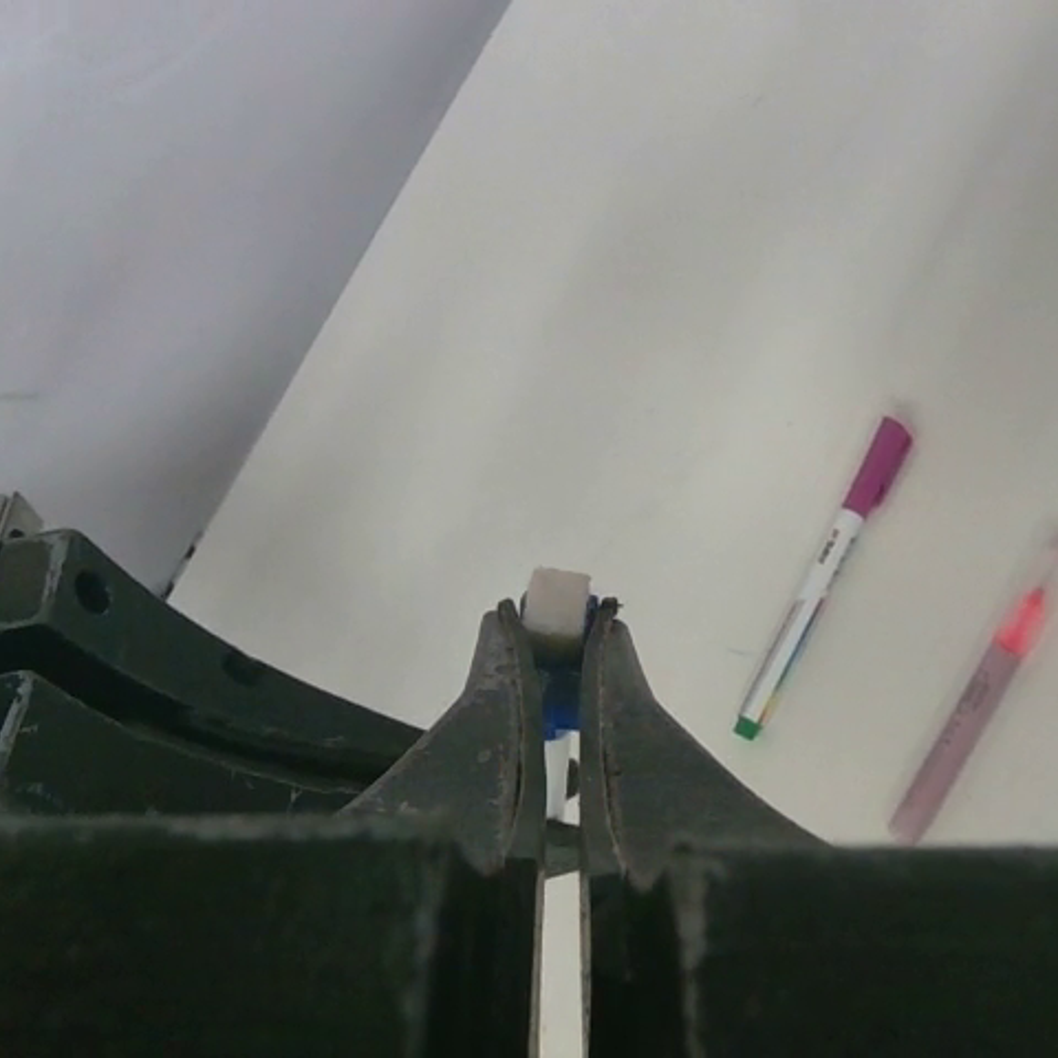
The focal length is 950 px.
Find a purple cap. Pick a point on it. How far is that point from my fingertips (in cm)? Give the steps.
Where the fingertips would meet: at (566, 637), depth ≈ 14.9 cm
Purple cap: at (889, 446), depth ≈ 37.9 cm
Ahead = object depth − fingertip depth = 37.9 − 14.9 = 23.0 cm
Right of the fingertips ≈ 12.6 cm
Down from the fingertips ≈ -5.0 cm
Distance = √(ahead² + right² + down²) = √(23.0² + 12.6² + (-5.0)²) = 26.7 cm
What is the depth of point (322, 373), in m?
0.595
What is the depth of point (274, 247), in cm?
66.2
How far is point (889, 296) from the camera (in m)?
0.403
